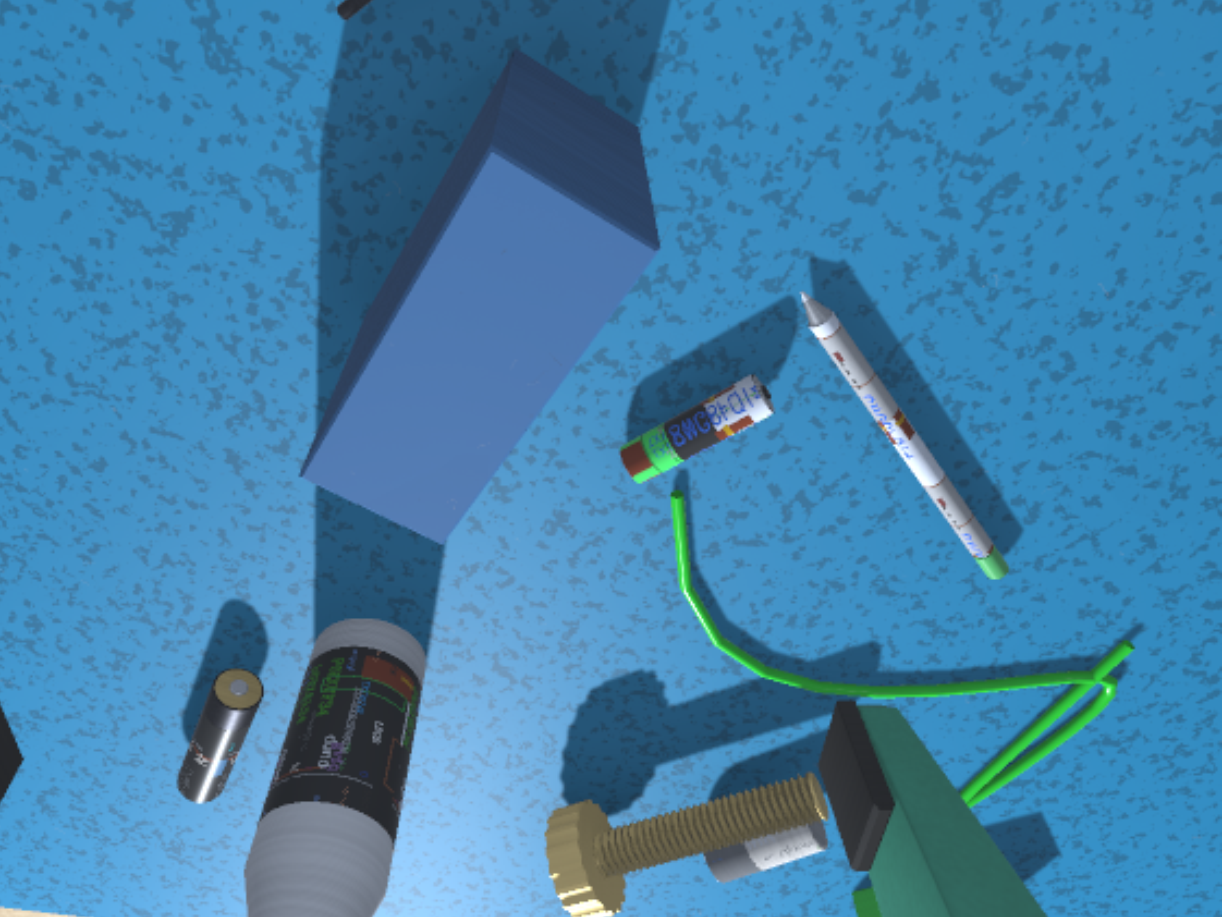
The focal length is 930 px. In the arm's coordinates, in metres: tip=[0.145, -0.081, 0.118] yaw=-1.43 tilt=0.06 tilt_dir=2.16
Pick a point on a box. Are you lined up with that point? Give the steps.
Box: pixel (489, 301)
Spot straight below the gripper: (491, 317)
Offset right in the picture ≈ 0.000 m
Offset up in the picture ≈ 0.004 m
Picture right, in the arm's axes = (cos(yaw), sin(yaw)) = (cos(-1.43), sin(-1.43)) = (0.140, -0.990)
Picture up, in the arm's axes = (-sin(yaw), cos(yaw)) = (0.990, 0.140)
Move = offset right × picture right + offset up × picture up = 0.000 × (0.140, -0.990) + 0.004 × (0.990, 0.140) = (0.004, 0.001) m
Target = tip + move = (0.145, -0.081) + (0.004, 0.001) = (0.149, -0.080) m
Distance to move = √(0.004² + 0.001²) = 0.004 m
Lined up (within 0.02 m)? 0.004 < 0.02, so yes
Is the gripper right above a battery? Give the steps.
Battery: pixel (698, 430)
Spot straight below the gripper: (491, 317)
Offset right in the picture ≈ 0.060 m
Offset up in the picture ≈ -0.074 m
Picture right, in the arm's axes = (cos(yaw), sin(yaw)) = (cos(-1.43), sin(-1.43)) = (0.140, -0.990)
Picture up, in the arm's axes = (-sin(yaw), cos(yaw)) = (0.990, 0.140)
Move = offset right × picture right + offset up × picture up = 0.060 × (0.140, -0.990) + (-0.074) × (0.990, 0.140) = (-0.065, -0.070) m
Target = tip + move = (0.145, -0.081) + (-0.065, -0.070) = (0.080, -0.151) m
Distance to move = √((-0.065)² + (-0.070)²) = 0.096 m
Lined up (within 0.02 m)? 0.096 ≥ 0.02, so no
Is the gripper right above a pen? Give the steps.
Pen: pixel (902, 436)
Spot straight below the gripper: (491, 317)
Offset right in the picture ≈ 0.128 m
Offset up in the picture ≈ -0.077 m
Picture right, in the arm's axes = (cos(yaw), sin(yaw)) = (cos(-1.43), sin(-1.43)) = (0.140, -0.990)
Picture up, in the arm's axes = (-sin(yaw), cos(yaw)) = (0.990, 0.140)
Move = offset right × picture right + offset up × picture up = 0.128 × (0.140, -0.990) + (-0.077) × (0.990, 0.140) = (-0.058, -0.138) m
Target = tip + move = (0.145, -0.081) + (-0.058, -0.138) = (0.087, -0.219) m
Distance to move = √((-0.058)² + (-0.138)²) = 0.150 m
Lined up (within 0.02 m)? 0.150 ≥ 0.02, so no
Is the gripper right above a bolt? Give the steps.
Bolt: pixel (645, 844)
Spot straight below the gripper: (491, 317)
Offset right in the picture ≈ 0.062 m
Offset up in the picture ≈ -0.277 m
Picture right, in the arm's axes = (cos(yaw), sin(yaw)) = (cos(-1.43), sin(-1.43)) = (0.140, -0.990)
Picture up, in the arm's axes = (-sin(yaw), cos(yaw)) = (0.990, 0.140)
Move = offset right × picture right + offset up × picture up = 0.062 × (0.140, -0.990) + (-0.277) × (0.990, 0.140) = (-0.266, -0.100) m
Target = tip + move = (0.145, -0.081) + (-0.266, -0.100) = (-0.121, -0.181) m
Distance to move = √((-0.266)² + (-0.100)²) = 0.284 m
Lined up (within 0.02 m)? 0.284 ≥ 0.02, so no
